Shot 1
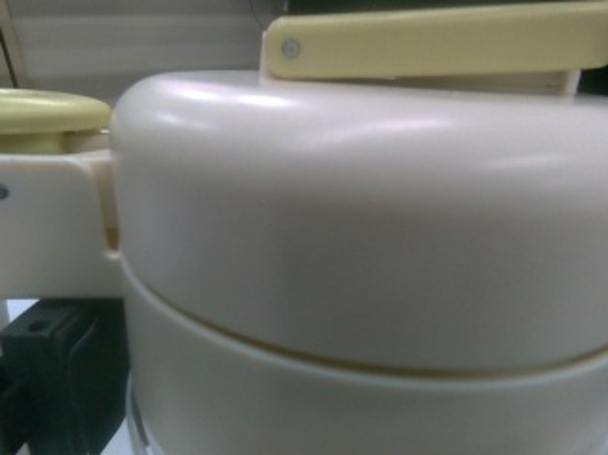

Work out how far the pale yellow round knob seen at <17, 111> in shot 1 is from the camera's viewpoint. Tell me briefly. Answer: Approximately 2.4 inches.
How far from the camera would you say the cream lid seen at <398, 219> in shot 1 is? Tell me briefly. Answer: I'd say 1.6 inches.
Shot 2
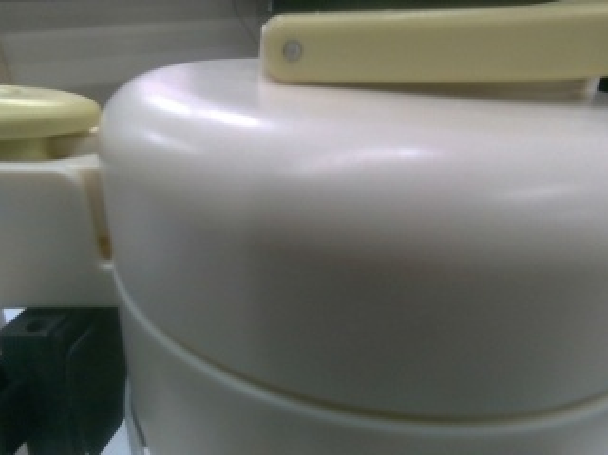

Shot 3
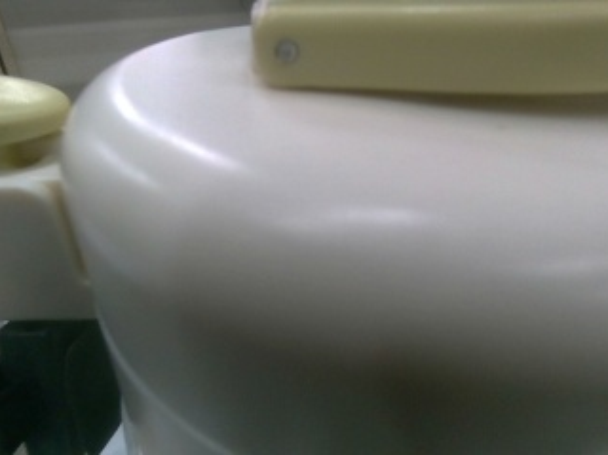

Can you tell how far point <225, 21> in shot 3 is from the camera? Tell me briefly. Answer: 54.3 inches, roughly.
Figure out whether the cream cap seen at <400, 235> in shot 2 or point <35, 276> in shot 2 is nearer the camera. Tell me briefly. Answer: Closer: the cream cap seen at <400, 235> in shot 2
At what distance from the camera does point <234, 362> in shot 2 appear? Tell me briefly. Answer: Its depth is about 2.1 inches.
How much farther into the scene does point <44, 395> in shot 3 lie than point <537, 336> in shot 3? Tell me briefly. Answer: Just about 0.8 inches.
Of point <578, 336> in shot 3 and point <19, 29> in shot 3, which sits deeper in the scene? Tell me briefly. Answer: Point <19, 29> in shot 3 is the farther one.
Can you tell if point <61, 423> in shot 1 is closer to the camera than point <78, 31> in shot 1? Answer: Yes
